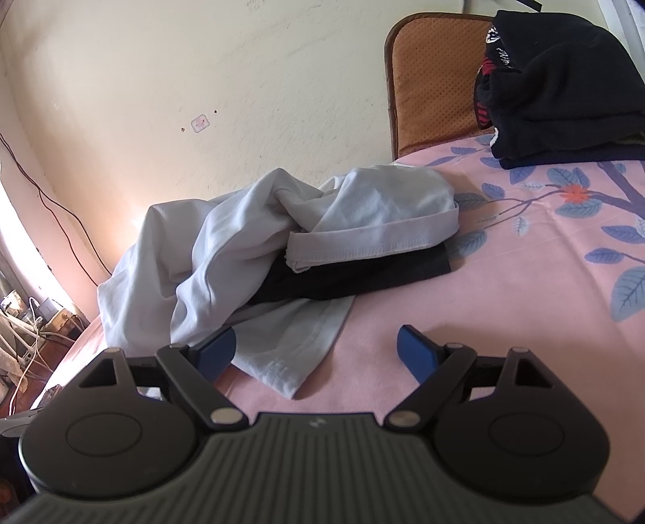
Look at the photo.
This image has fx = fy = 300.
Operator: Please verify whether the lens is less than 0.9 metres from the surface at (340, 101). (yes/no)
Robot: yes
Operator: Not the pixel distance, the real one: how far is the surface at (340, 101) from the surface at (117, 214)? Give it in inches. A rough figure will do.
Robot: 23 inches
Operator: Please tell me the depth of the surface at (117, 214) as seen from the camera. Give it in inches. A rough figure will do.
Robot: 24 inches
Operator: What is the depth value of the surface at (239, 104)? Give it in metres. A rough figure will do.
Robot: 0.42 metres
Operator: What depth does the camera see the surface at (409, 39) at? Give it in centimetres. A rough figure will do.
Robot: 31 centimetres
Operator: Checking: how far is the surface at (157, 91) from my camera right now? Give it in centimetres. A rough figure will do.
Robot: 43 centimetres
